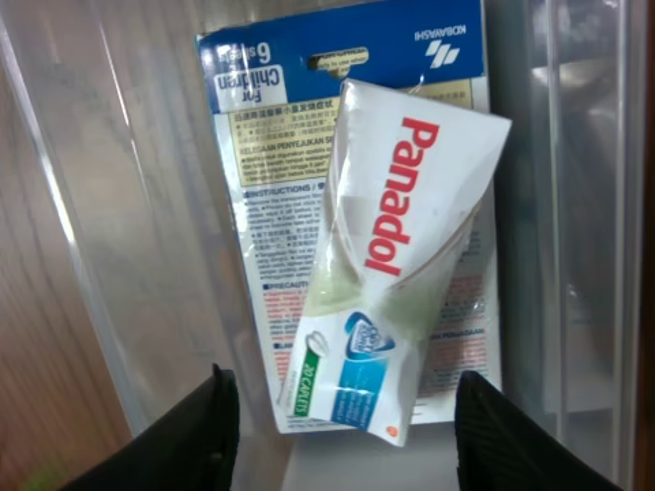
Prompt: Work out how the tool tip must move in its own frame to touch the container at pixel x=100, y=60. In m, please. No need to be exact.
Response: Move the gripper 0.11 metres left, 0.06 metres up and 0.13 metres forward.

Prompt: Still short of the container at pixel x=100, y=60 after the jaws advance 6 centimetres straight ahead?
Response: yes

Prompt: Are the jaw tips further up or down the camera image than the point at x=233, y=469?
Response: The jaw tips are further up in the camera image.

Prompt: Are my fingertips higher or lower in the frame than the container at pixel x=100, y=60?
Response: The fingertips are lower in the frame.

